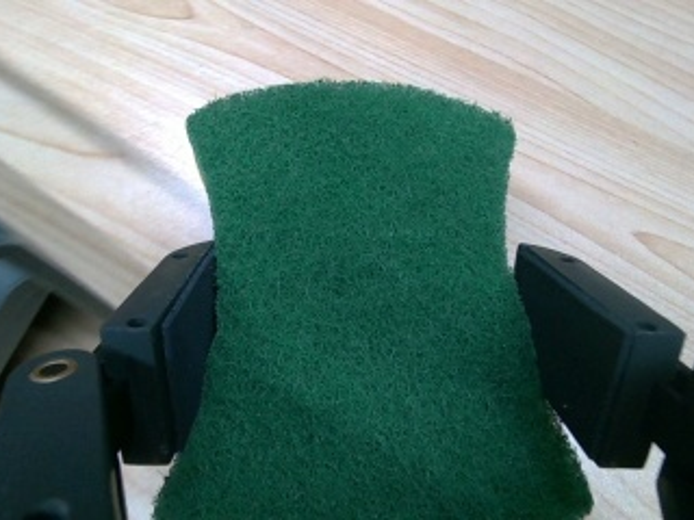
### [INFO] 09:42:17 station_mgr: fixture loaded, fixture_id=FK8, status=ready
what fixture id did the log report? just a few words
Fixture ID FK8

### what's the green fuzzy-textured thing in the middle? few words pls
a scouring pad

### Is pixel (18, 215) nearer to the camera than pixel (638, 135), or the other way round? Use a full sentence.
In this photo, of pixel (638, 135) and pixel (18, 215), the one closer to the camera is pixel (18, 215).

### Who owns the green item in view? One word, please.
Unknown

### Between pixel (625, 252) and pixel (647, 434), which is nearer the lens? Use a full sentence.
In this photo, of pixel (647, 434) and pixel (625, 252), the one closer to the camera is pixel (647, 434).

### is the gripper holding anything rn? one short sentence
Yes, it's holding a green scouring pad between its two black jaws.

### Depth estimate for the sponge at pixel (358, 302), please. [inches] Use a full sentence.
The z-distance from the camera to the sponge at pixel (358, 302) is 3 inches.

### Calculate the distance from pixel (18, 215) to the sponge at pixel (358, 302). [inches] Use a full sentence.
The segment joining pixel (18, 215) and the sponge at pixel (358, 302) has a length of 5 inches.

